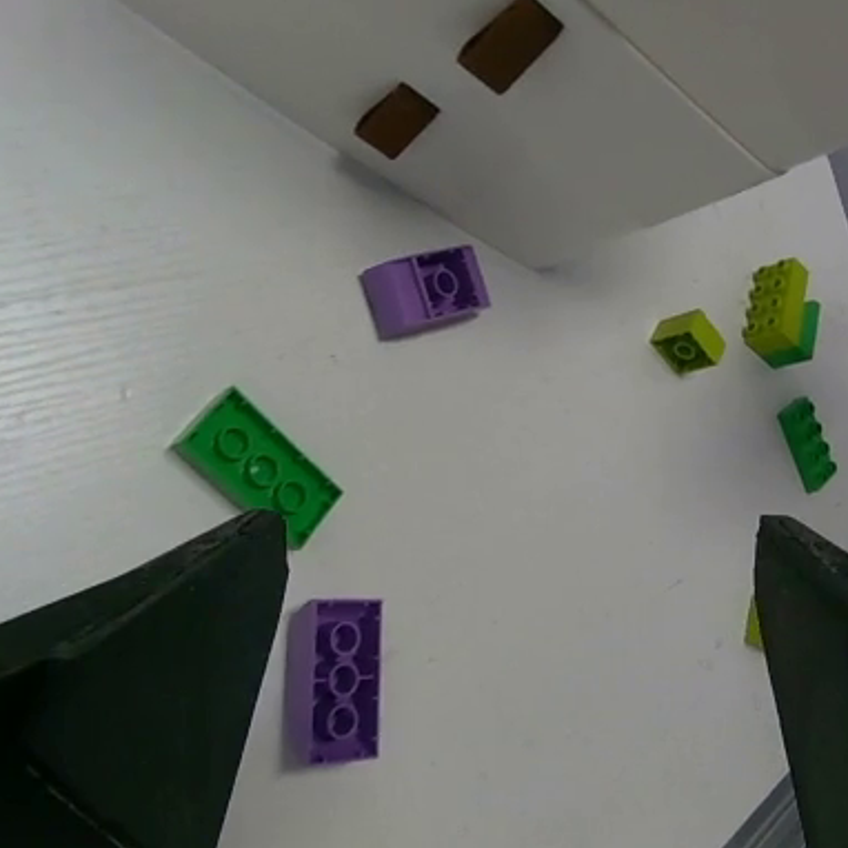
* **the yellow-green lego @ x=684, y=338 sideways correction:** right 0.087 m
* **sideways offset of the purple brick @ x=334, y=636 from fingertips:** left 0.080 m
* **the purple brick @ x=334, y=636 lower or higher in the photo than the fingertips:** lower
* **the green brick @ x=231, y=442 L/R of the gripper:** left
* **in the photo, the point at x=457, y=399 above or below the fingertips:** above
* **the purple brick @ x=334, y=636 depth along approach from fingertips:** 0.074 m
